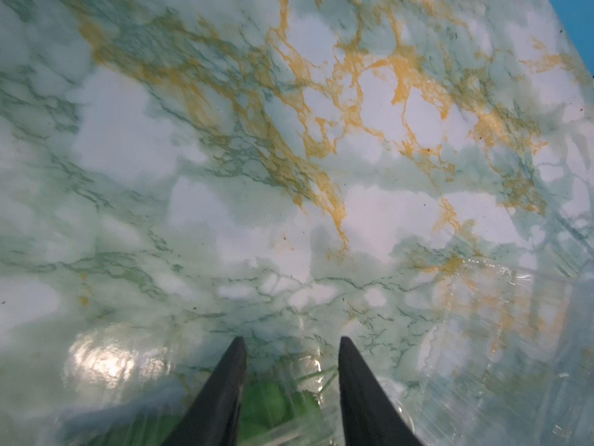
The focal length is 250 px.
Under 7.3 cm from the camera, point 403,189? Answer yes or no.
no
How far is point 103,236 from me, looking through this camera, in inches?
4.3 in
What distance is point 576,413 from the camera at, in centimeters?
29.3 cm
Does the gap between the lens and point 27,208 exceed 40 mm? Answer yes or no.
yes
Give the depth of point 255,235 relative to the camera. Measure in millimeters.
134 mm
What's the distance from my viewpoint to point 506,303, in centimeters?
22.2 cm
